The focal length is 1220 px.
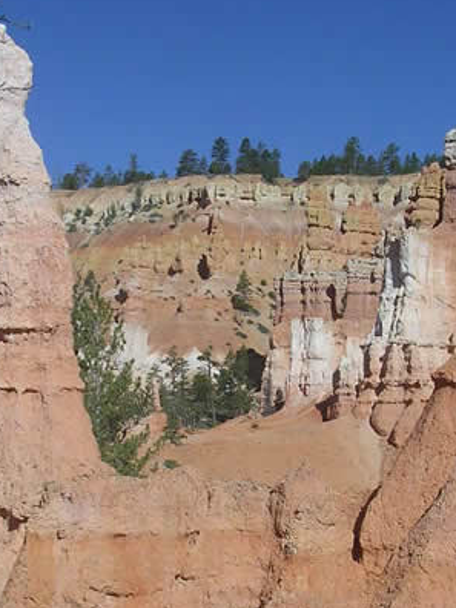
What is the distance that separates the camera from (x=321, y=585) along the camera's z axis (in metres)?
12.2

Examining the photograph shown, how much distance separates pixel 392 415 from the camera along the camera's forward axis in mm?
35953

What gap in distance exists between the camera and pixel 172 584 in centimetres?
1394

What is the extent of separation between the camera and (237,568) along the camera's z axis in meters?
14.2

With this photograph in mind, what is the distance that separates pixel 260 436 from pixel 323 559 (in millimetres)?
24057

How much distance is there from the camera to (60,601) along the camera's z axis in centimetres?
1331

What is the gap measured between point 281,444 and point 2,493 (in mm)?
19050

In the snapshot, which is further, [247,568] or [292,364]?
[292,364]

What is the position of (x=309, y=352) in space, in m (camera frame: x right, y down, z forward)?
(3.32, 1.98, 49.66)

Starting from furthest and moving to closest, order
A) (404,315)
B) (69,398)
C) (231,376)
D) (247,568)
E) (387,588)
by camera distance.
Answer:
(231,376), (404,315), (69,398), (247,568), (387,588)

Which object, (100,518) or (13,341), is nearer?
(100,518)

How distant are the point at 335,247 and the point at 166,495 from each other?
45.0 m

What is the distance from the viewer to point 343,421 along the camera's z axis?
36141 millimetres

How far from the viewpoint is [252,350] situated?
3059 inches

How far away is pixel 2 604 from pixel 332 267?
43682mm

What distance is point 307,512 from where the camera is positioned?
1250cm

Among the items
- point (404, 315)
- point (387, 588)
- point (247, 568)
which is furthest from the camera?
point (404, 315)

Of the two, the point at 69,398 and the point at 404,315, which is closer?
the point at 69,398

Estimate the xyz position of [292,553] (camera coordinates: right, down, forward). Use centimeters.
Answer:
(66, 256, 1232)

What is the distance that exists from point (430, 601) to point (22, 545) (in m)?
5.07

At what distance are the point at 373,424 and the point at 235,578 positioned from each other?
22529 millimetres

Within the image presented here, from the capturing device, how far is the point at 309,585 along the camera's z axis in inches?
480

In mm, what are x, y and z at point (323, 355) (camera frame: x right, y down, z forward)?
(3860, 2094, 49338)
